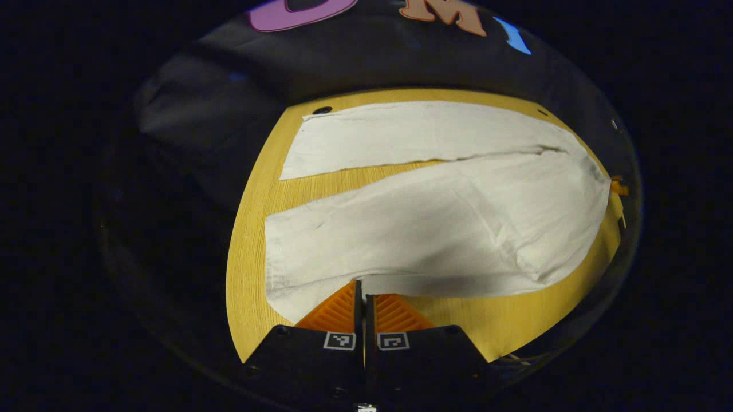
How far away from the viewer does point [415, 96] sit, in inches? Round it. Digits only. 14
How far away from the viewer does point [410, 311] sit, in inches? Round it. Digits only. 4
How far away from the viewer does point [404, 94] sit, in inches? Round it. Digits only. 15
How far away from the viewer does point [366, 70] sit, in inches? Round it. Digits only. 12
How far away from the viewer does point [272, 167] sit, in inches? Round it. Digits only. 12
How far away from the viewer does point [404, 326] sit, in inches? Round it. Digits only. 3
